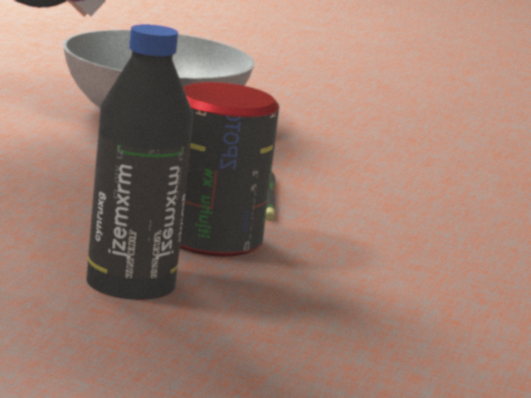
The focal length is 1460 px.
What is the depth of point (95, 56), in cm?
138.7
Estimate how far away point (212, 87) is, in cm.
104.7
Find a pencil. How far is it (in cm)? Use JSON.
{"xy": [271, 199], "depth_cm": 114.8}
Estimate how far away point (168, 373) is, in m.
0.852
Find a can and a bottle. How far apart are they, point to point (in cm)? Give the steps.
Can: pixel (228, 168), depth ≈ 101.2 cm
Bottle: pixel (141, 172), depth ≈ 91.9 cm
Offset across the image ≈ 5.3 cm
Depth offset = 101.2 - 91.9 = 9.3 cm
Total distance = sqrt(offset across the image^2 + depth offset^2) = sqrt(5.3^2 + 9.3^2) = 10.7 cm
